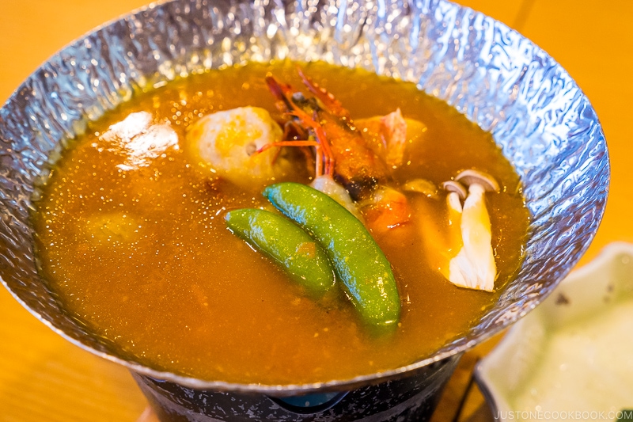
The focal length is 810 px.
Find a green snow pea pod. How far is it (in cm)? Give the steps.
Location: (344, 250)
Edge pixels: (289, 182), (398, 318)
Size in pixels = sqrt((398 - 289)**2 + (318 - 182)**2) = 174 px
Physical size ~ 5.8 cm
Depth = focal length * physical size / size in pixels = 810 * 5.8 / 174 = 27.0 cm
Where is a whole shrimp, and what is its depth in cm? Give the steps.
Location: (339, 153)
Edge pixels: (271, 76), (397, 225)
Size in pixels = sqrt((397 - 271)**2 + (225 - 76)**2) = 195 px
Physical size ~ 7.5 cm
Depth = focal length * physical size / size in pixels = 810 * 7.5 / 195 = 31.2 cm
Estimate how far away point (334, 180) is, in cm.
30.3
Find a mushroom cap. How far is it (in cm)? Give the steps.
Location: (478, 180)
Edge pixels: (457, 174), (498, 185)
Size in pixels = sqrt((498 - 457)**2 + (185 - 174)**2) = 42 px
Physical size ~ 1.6 cm
Depth = focal length * physical size / size in pixels = 810 * 1.6 / 42 = 30.9 cm
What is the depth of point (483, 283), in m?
0.272
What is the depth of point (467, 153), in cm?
32.3
